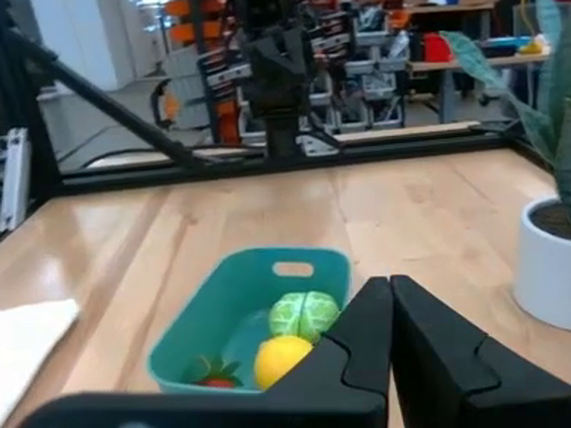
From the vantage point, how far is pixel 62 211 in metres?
0.682

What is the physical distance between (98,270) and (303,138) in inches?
14.86

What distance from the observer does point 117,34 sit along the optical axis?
4.836 metres

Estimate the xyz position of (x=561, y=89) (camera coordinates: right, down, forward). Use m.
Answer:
(0.138, -0.062, 0.221)

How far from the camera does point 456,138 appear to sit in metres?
0.745

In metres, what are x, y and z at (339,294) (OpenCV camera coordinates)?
(0.043, 0.062, 0.364)

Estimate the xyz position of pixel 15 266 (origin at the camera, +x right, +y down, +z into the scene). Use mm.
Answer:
(-284, 56, 542)

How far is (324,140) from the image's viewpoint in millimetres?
754

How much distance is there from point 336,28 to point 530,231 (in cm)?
36.2

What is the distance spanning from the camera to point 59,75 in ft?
2.247

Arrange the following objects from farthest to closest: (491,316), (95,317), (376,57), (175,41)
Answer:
(175,41), (376,57), (95,317), (491,316)

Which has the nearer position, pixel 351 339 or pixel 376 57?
pixel 351 339

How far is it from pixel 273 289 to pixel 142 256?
19.9 centimetres

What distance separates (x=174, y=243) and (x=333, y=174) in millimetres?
259

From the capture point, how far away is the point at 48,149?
28.18 inches

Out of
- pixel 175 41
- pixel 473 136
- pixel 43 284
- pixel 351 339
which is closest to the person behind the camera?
pixel 351 339

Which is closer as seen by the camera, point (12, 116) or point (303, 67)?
point (303, 67)

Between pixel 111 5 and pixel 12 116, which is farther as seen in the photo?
pixel 111 5

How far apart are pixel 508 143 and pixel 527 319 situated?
440 millimetres

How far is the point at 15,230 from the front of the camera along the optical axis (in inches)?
24.98

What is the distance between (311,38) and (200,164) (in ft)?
0.893

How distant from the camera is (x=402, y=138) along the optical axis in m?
0.747

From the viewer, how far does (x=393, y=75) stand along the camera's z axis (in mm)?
2093
